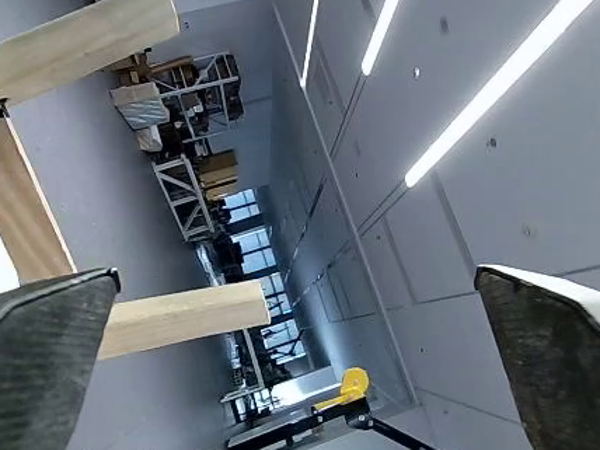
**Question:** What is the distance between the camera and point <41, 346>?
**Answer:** 0.067 m.

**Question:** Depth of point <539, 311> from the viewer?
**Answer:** 0.075 m.

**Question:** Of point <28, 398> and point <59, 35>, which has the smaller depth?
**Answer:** Point <28, 398>.

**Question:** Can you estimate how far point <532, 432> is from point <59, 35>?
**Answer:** 0.169 m.

